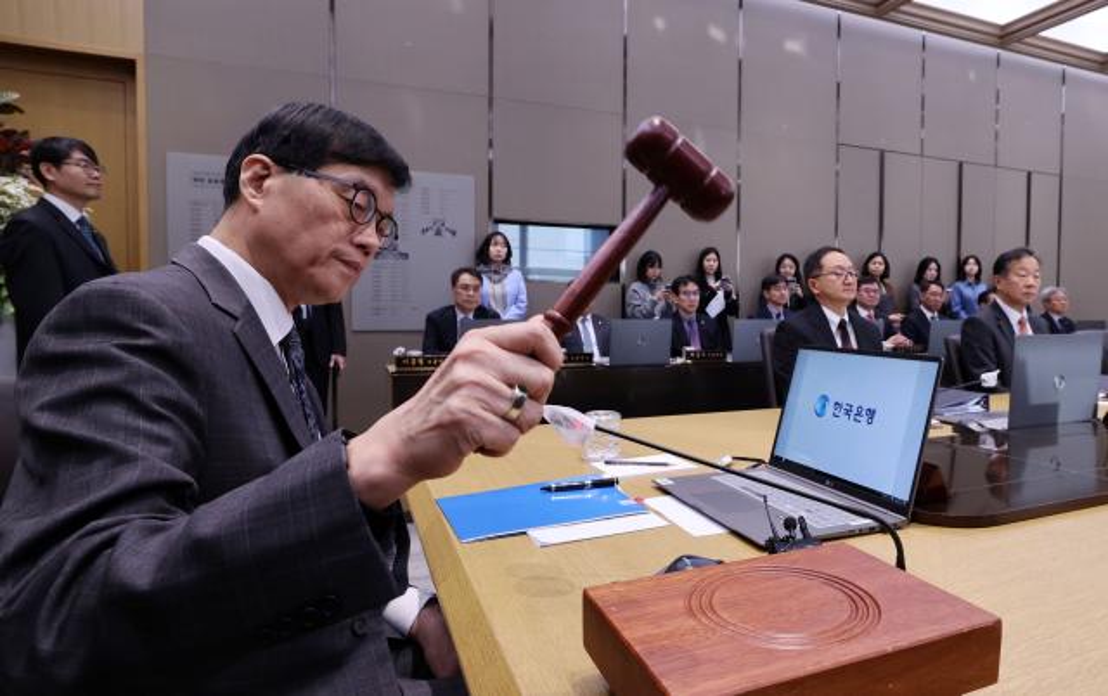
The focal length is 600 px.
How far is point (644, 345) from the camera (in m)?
3.63
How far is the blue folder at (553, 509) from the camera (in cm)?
113.8
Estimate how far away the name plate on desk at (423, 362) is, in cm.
332.6
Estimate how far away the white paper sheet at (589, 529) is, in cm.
103.6
